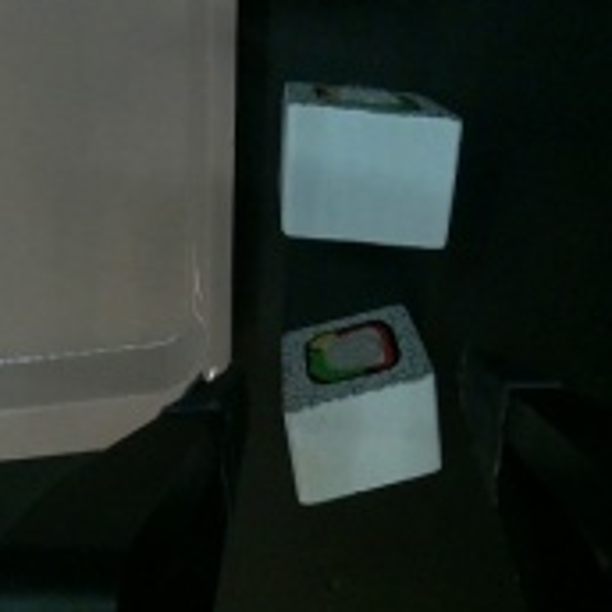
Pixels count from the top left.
The camera depth at the point at (26,144) is 0.159m.
In camera coordinates, the point at (478,76) has a depth of 0.166m.
The distance between the camera and the point at (442,16) comes out to 0.161m.
The distance between the lens and the point at (275,83) is 0.164m.
